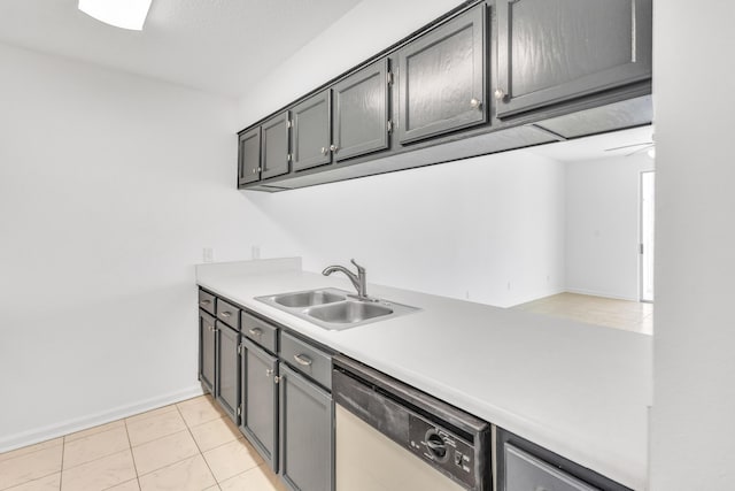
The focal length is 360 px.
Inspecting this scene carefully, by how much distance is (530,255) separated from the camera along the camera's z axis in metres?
5.56

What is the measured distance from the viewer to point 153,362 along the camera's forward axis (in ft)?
8.63

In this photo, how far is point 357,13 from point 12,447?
316 centimetres

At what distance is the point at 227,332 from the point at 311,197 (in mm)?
1258

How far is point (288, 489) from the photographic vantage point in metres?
1.60

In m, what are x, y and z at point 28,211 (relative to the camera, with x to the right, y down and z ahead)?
(-2.07, -0.21, 2.17)

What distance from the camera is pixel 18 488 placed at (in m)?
1.81

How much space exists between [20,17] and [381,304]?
94.0 inches

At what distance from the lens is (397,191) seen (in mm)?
3465

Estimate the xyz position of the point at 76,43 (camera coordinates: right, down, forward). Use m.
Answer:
(-1.70, -1.18, 2.08)

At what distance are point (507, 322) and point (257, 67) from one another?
7.23 ft

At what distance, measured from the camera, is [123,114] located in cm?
248

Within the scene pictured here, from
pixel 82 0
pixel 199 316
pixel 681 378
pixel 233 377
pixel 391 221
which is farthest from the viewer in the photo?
pixel 391 221

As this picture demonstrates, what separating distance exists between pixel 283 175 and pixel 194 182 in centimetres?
94

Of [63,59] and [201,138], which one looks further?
[201,138]

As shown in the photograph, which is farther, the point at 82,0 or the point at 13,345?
the point at 13,345

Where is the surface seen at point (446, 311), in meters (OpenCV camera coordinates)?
(0.37, 0.31, 1.67)

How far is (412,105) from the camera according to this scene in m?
1.44

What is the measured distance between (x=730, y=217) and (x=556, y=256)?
6.80 metres

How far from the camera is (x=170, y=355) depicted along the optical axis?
2.70 meters

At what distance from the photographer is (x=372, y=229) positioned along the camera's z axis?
3193 millimetres

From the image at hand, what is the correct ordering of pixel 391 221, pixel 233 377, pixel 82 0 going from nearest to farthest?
pixel 82 0
pixel 233 377
pixel 391 221

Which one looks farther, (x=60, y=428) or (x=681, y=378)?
(x=60, y=428)
